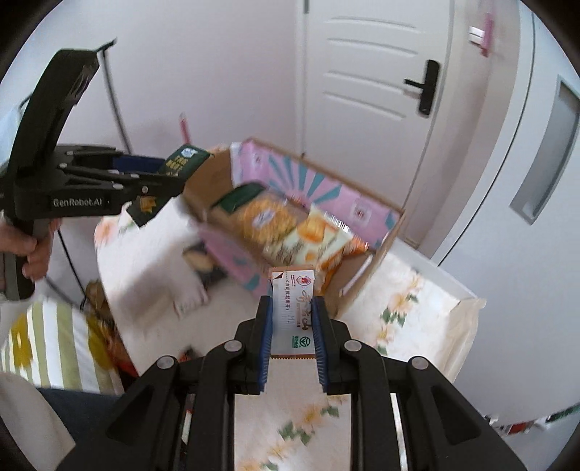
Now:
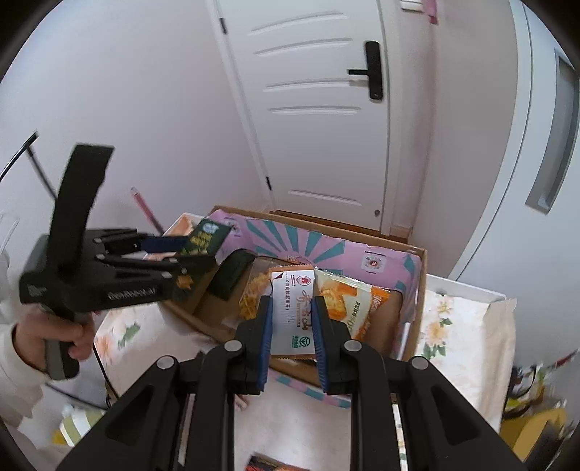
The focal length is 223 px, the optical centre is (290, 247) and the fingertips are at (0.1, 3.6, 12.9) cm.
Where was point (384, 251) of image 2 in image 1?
[371, 204]
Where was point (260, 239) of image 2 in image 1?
[275, 174]
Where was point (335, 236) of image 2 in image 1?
[334, 179]
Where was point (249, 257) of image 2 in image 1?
[260, 188]
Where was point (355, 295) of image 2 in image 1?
[335, 231]
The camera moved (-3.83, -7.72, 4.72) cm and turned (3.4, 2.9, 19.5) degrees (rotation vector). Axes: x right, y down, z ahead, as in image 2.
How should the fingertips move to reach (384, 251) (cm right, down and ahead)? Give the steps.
In image 1: (371, 204)
Lens distortion: too large to triangulate
Estimated depth: about 24.2 cm
Right of the camera: about 10.9 cm
Down from the camera: about 0.5 cm
From the fingertips = (right, down, depth) - fingertips = (10.9, 0.5, 24.2) - (0.1, 3.6, 12.9) = (10.8, -3.1, 11.3) cm
Would closing now pinch that exact spot? no
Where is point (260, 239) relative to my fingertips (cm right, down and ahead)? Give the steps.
In image 1: (275, 174)
Lens distortion: too large to triangulate
Estimated depth: about 34.4 cm
Right of the camera = (x - centre x) * depth / focal length = (260 - 290) * 34.4 / 223 = -4.6 cm
Down from the camera = (y - centre y) * depth / focal length = (239 - 247) * 34.4 / 223 = -1.2 cm
From the fingertips = (right, down, depth) - fingertips = (-4.6, -1.2, 34.4) - (0.1, 3.6, 12.9) = (-4.7, -4.8, 21.5) cm
Would closing now pinch that exact spot? no
